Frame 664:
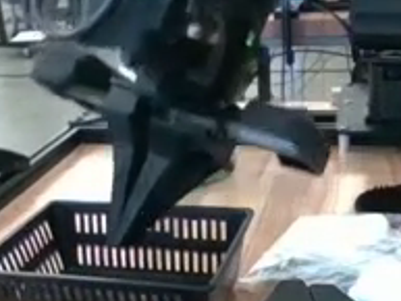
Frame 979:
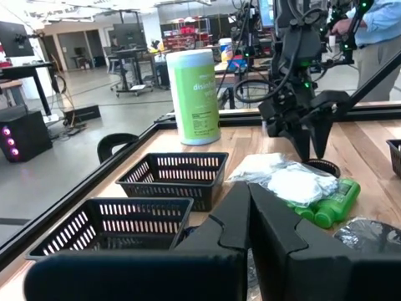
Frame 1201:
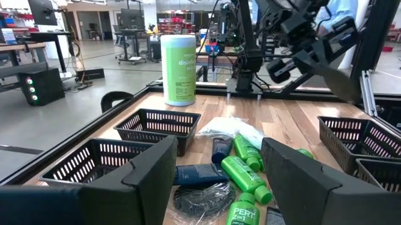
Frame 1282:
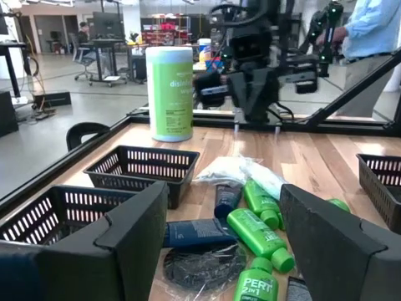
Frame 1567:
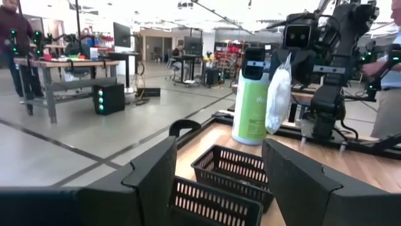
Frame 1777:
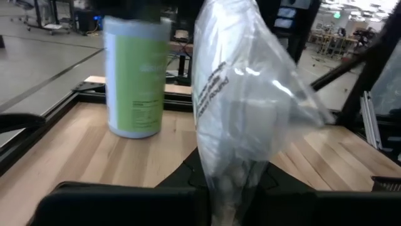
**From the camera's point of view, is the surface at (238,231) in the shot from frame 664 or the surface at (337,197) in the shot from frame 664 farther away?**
Farther: the surface at (337,197) in the shot from frame 664

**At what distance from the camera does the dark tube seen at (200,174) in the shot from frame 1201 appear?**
Around 324 mm.

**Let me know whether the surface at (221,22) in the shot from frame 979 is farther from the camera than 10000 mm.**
No.

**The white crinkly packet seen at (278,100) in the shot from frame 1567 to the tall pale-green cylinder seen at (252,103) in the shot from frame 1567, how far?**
Estimated: 297 mm.

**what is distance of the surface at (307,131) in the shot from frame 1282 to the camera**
The camera is 733 mm from the surface at (307,131) in the shot from frame 1282.

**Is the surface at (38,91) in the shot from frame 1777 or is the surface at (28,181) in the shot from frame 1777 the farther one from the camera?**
The surface at (38,91) in the shot from frame 1777, by depth.

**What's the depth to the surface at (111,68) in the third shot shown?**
The surface at (111,68) in the third shot shown sits about 4908 mm away.

